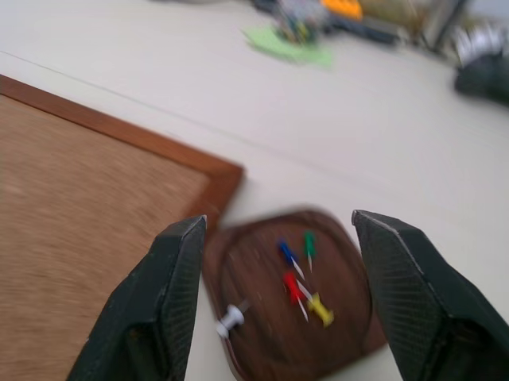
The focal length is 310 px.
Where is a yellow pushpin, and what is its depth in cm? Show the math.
Location: (320, 309)
Edge pixels: (297, 282), (330, 322)
Size in pixels = sqrt((330 - 297)^2 + (322 - 282)^2) = 52 px
True size: about 2.6 cm
Depth = focal length * true size / size in pixels = 310 * 2.6 / 52 = 15.5 cm
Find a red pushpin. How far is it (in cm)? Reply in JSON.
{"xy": [293, 287], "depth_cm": 16.6}
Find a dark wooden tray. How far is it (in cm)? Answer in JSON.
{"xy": [254, 332], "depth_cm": 15.0}
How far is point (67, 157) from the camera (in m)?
0.20
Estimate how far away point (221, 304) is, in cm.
15.6
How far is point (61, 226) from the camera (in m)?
0.17
